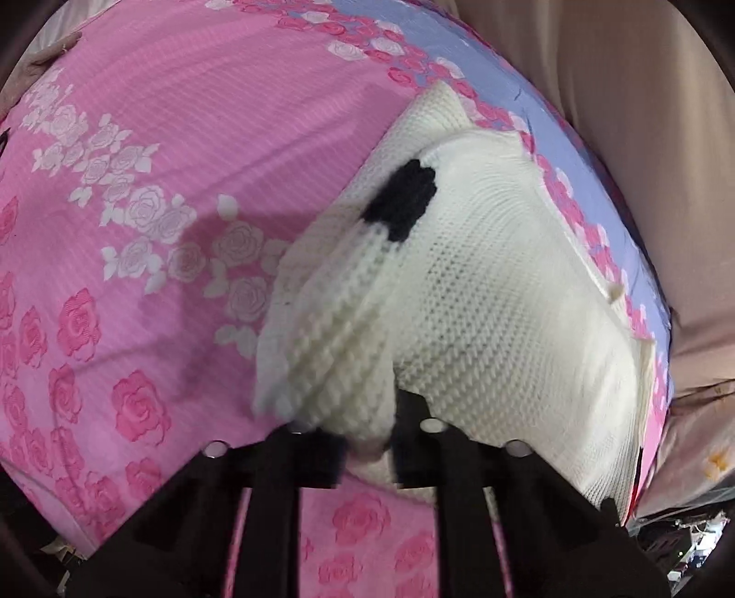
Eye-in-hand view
**Question:** In three-dimensional space, how far apart are the surface at (128,312) and the pink rose bedspread near (138,276)? Reply in plain English.
**Answer:** approx 18 millimetres

**Question:** In three-dimensional space, how far apart are the surface at (339,437) and the small white knit sweater near (482,299)? Reply in plain English.
**Answer:** approx 104 millimetres

**Question:** In three-dimensional space, how far apart are the surface at (365,510) and the surface at (342,125)? Reply in plain English.
**Answer:** approx 231 millimetres

**Question:** In three-dimensional space, how far apart are the surface at (260,314) and the surface at (475,147)? Reply in plain English.
**Answer:** approx 161 millimetres

